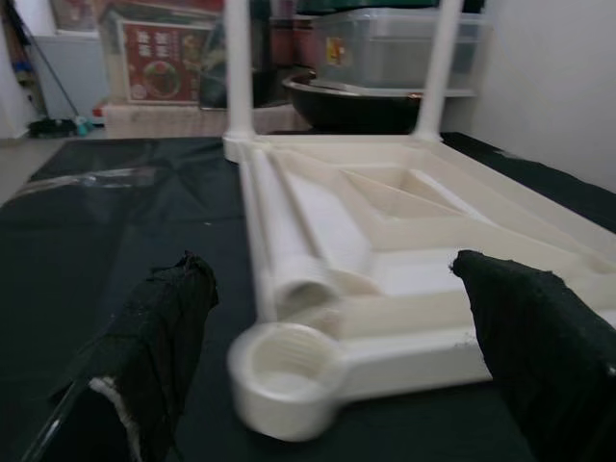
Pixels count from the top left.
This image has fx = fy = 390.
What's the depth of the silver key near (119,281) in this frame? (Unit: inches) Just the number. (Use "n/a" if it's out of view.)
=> n/a
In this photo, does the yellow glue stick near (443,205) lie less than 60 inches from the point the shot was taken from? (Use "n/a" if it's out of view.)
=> n/a
